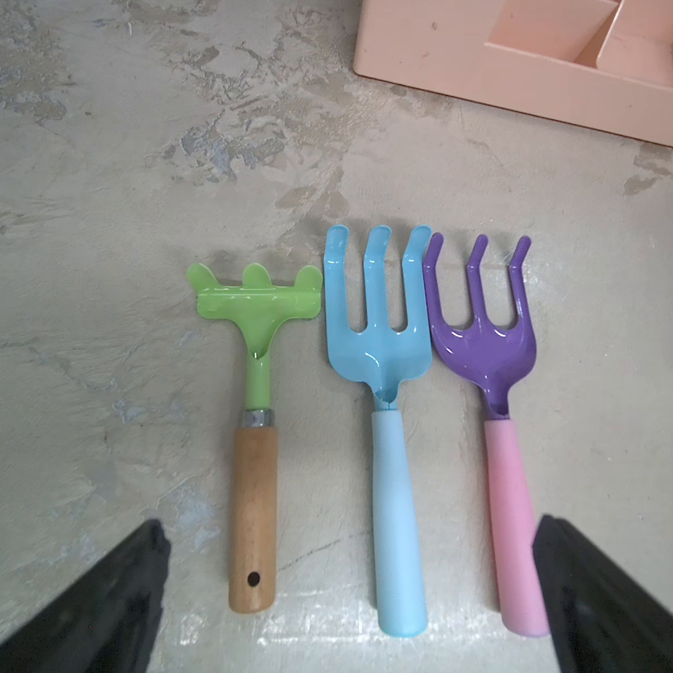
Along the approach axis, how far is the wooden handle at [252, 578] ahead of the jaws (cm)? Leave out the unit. 4.5
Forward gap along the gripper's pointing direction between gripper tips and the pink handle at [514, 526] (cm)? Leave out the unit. 7.3
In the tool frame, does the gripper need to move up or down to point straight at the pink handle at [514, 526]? down
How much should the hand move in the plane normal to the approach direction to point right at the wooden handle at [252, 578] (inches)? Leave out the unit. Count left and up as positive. [1.9, -3.5]
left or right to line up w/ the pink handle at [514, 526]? right
